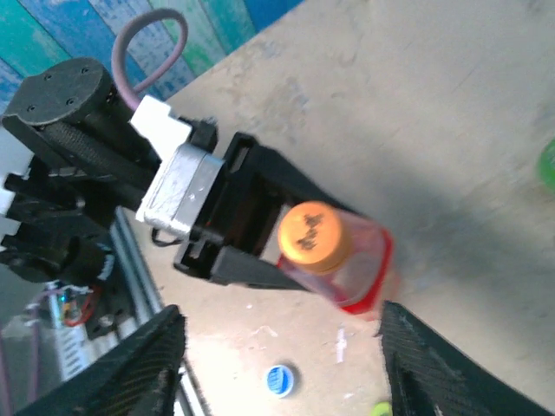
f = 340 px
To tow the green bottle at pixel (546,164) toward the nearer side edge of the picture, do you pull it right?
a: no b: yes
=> b: yes
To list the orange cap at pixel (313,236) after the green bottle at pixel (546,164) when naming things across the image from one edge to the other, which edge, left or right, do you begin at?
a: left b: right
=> b: right
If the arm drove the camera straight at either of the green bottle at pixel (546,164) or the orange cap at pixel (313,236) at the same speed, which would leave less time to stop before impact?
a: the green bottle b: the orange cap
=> b: the orange cap
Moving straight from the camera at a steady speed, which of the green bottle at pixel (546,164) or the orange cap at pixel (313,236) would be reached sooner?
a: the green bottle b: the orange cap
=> b: the orange cap
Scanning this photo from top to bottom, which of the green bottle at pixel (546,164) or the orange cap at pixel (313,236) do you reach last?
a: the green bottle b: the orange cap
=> b: the orange cap
